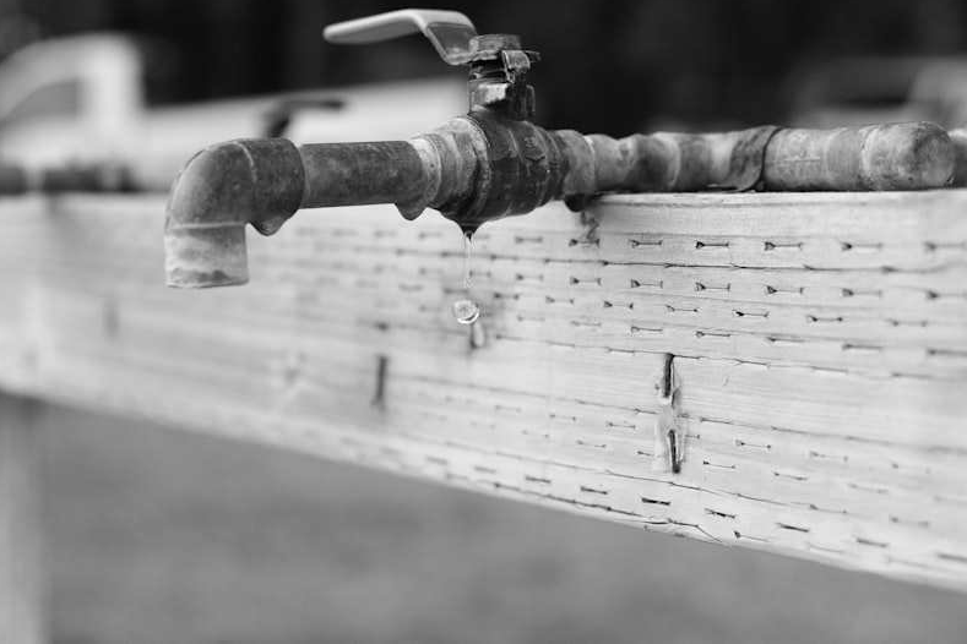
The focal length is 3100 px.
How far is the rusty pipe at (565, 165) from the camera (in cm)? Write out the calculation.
Endpoints: (163, 249), (966, 135)
True size: about 27.8 cm
Size in pixels = sqrt((966 - 163)^2 + (249 - 135)^2) = 811 px
Depth = focal length * true size / size in pixels = 3100 * 27.8 / 811 = 106.3 cm
